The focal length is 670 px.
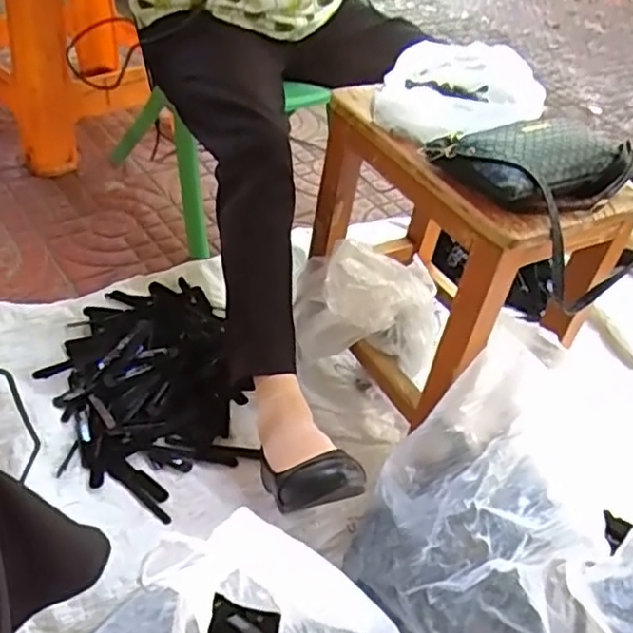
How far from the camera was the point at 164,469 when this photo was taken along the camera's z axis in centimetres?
81.4

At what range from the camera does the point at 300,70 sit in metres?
1.047

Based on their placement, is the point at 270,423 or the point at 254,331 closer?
the point at 270,423

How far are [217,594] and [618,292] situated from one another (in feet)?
2.884

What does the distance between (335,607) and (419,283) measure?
0.410 metres

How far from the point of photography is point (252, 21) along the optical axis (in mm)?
968

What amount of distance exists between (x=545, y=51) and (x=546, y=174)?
1580mm

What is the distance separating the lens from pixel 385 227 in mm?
1288

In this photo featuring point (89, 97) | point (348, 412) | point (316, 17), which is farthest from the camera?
point (89, 97)

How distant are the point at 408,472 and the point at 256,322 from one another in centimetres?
33.0

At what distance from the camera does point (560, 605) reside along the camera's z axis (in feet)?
2.002

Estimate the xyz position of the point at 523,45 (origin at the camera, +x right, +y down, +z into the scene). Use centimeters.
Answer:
(61.7, -81.0, 200.1)

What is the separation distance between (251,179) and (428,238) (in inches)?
11.89

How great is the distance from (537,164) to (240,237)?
0.398 m

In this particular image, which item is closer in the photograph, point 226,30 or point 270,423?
point 270,423

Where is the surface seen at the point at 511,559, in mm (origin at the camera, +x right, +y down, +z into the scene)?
(167, 208, 573)

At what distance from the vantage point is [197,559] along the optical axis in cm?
51.1

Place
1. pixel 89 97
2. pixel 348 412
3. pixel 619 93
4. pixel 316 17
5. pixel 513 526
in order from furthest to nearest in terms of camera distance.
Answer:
pixel 619 93 → pixel 89 97 → pixel 316 17 → pixel 348 412 → pixel 513 526

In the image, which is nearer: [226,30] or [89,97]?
[226,30]

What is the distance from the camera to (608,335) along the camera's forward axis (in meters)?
1.055

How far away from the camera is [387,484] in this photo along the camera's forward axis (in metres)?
0.707

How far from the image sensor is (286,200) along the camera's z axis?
0.854 m

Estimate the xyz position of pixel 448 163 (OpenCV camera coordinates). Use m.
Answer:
(0.128, -0.149, 0.649)
